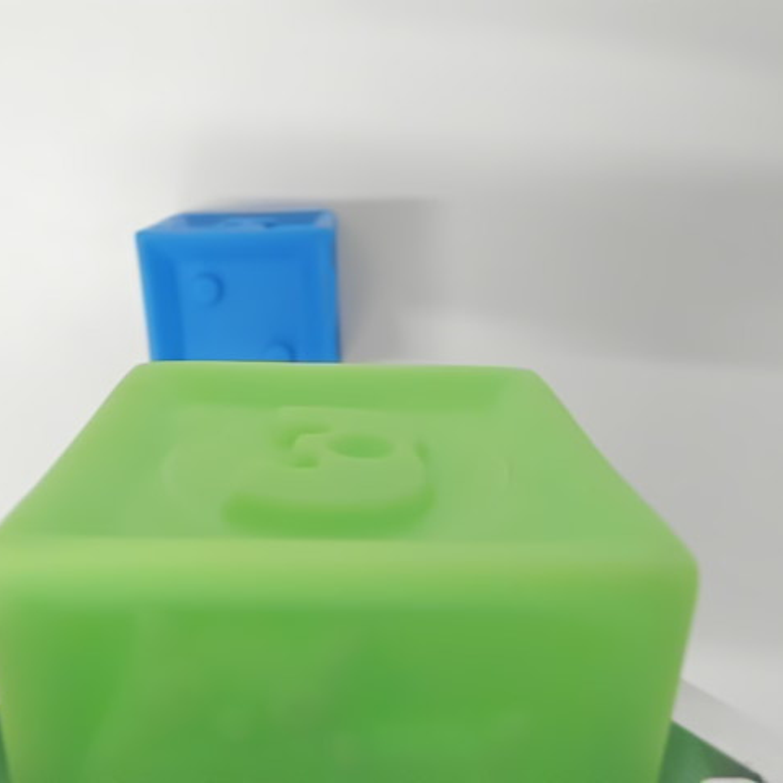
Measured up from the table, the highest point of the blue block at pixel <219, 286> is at 4.9 centimeters.
